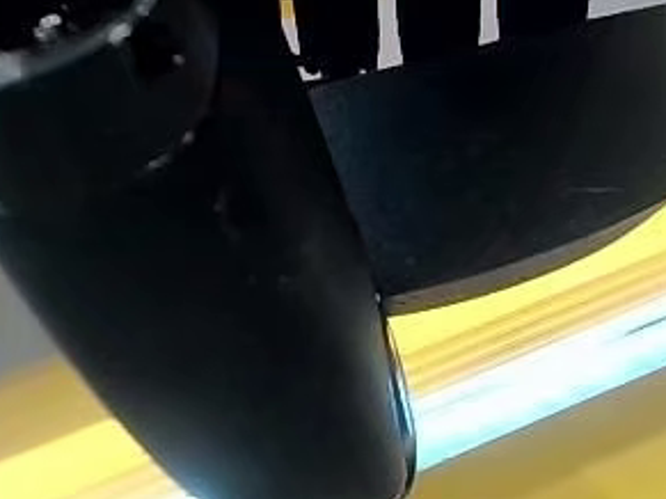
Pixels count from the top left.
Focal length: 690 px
distance between the surface at [213, 312] and the surface at [213, 484]: 2 cm
viewer distance to the surface at [213, 312]: 6 cm
point-to-point distance the surface at [545, 117]–the surface at [209, 360]: 5 cm
the surface at [298, 440] depth from viewpoint: 7 cm
depth to the surface at [207, 360]: 7 cm
